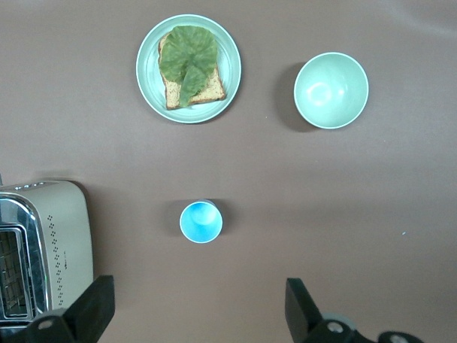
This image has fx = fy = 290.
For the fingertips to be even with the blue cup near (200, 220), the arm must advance 431 millimetres.
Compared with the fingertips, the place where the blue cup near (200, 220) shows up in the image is higher.
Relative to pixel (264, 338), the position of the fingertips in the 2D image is higher.
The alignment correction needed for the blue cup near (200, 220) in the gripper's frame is 28 millimetres left and 50 millimetres down.
